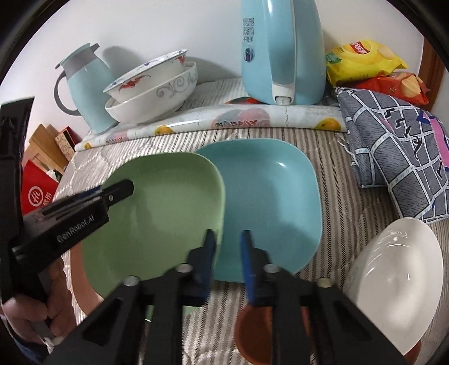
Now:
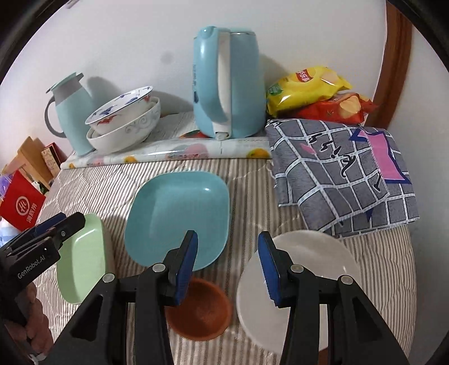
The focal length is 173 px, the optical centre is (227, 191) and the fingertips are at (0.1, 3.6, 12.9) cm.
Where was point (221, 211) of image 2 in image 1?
[305, 192]
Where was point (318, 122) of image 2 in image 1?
[388, 97]
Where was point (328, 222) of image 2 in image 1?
[423, 208]
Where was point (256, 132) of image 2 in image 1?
[318, 101]
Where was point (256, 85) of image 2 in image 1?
[319, 47]
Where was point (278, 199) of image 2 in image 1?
[359, 179]
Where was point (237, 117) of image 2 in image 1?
[301, 80]
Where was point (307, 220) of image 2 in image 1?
[401, 205]
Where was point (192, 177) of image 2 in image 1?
[259, 147]
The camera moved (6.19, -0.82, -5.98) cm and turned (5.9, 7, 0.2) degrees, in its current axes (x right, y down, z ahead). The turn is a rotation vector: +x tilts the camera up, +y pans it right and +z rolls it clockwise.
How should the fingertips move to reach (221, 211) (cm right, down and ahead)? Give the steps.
In image 1: (305, 192)
Lens distortion: small
With the camera's turn undone = (305, 192) rotated by (-5.9, -7, -0.2) degrees = (281, 209)
Disparity in x = 281 − 221 = 60 px
Pixels from centre = 281 − 227 = 54 px
Depth = (focal length × move right − pixels from centre × move ahead) / disparity = (173 × 6.19 − 54 × (-5.98)) / 60 = (1070.87 − (-322.92)) / 60 = 1393.79 / 60 = 23.2 cm
Right of the camera = (x − centre x) × depth / focal length = (221 − 227) × 23.2 / 173 = -0.8 cm
Down from the camera = (y − centre y) × depth / focal length = (211 − 191) × 23.2 / 173 = 2.7 cm
Offset = (right, down, depth) − fingertips = (-0.8, 2.7, 23.2) − (0.1, 3.6, 12.9) = (-0.9, -0.9, 10.3) cm
Between the fingers? no
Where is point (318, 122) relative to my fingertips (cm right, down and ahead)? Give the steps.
In image 1: (388, 97)
Lens distortion: too large to triangulate
Estimated depth ≈ 22.9 cm
Right of the camera ≈ 14.3 cm
Down from the camera ≈ -10.8 cm
Offset = (right, down, depth) − fingertips = (14.3, -10.8, 22.9) − (0.1, 3.6, 12.9) = (14.2, -14.4, 10.0) cm
Between the fingers? no
